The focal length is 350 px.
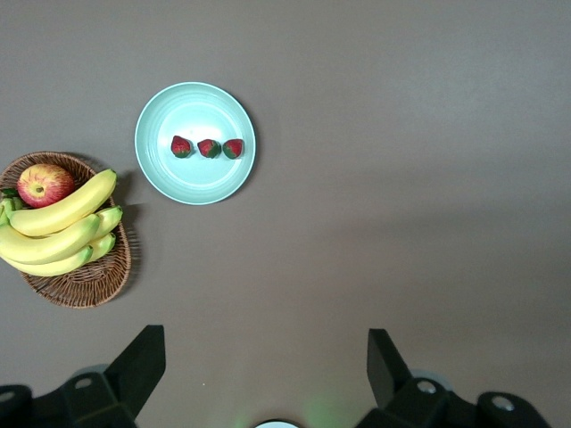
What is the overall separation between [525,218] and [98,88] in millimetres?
779

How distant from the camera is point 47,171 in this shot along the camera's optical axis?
0.542 meters

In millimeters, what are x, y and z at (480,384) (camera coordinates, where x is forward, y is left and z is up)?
(688, -386, -336)

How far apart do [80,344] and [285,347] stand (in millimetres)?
400

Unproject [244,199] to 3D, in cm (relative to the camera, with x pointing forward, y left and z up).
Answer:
(61.0, 7.6, 3.3)

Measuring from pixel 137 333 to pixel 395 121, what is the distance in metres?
0.615

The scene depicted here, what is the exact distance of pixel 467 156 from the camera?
0.598 metres

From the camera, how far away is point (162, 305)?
65.2 centimetres

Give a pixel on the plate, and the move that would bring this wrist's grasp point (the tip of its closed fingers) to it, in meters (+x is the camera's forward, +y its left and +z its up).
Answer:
[194, 182], offset (0.431, 0.150, 0.123)

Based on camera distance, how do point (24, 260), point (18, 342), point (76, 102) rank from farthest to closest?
point (18, 342) > point (76, 102) > point (24, 260)

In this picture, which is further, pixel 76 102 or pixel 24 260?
pixel 76 102

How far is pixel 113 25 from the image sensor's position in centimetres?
55.2

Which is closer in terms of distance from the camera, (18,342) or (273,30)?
(273,30)

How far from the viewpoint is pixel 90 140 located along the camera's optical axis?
0.588m

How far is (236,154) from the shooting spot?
22.44 inches

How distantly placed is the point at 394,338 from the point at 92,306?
1.854 ft

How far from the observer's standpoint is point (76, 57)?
561 millimetres

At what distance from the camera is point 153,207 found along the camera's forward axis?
0.613 m
